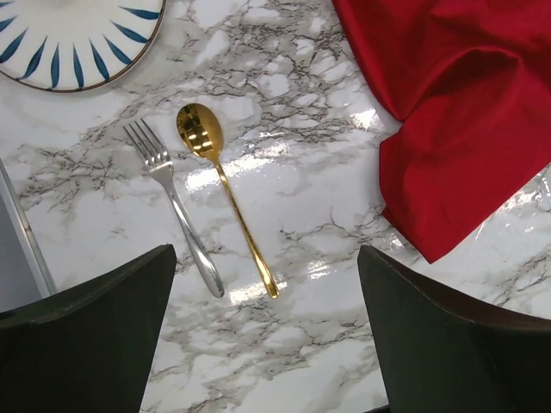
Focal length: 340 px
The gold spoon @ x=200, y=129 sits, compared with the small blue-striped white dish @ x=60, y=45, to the right in the photo.
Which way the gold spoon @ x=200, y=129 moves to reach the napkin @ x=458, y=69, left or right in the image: right.
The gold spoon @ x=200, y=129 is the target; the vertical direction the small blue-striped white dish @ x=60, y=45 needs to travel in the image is down.
